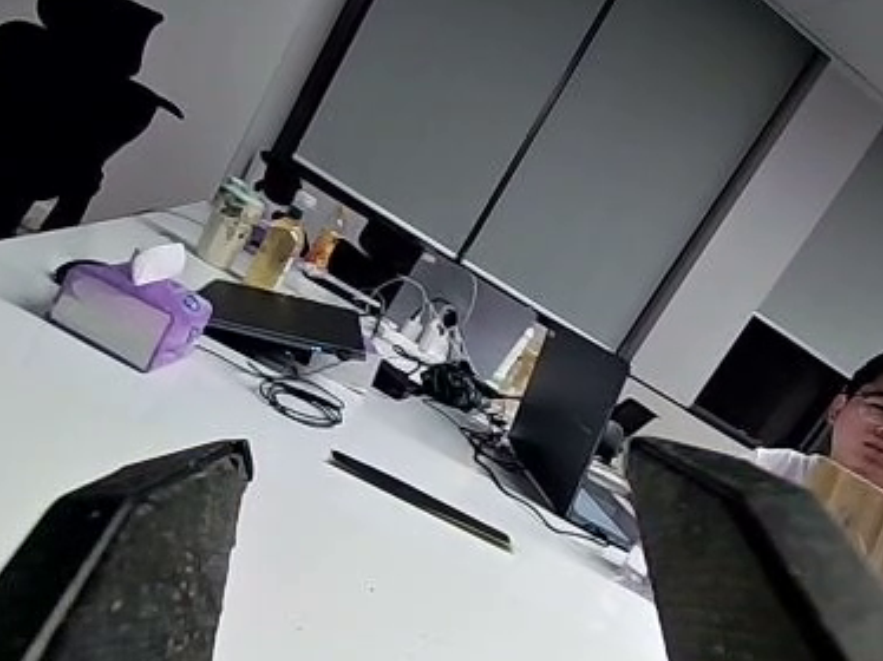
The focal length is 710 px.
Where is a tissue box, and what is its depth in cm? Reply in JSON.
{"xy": [149, 324], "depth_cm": 59.3}
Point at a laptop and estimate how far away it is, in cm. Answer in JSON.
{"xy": [574, 388], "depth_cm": 103.4}
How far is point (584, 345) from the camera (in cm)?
103.4
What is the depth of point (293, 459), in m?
0.626
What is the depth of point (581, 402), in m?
1.001
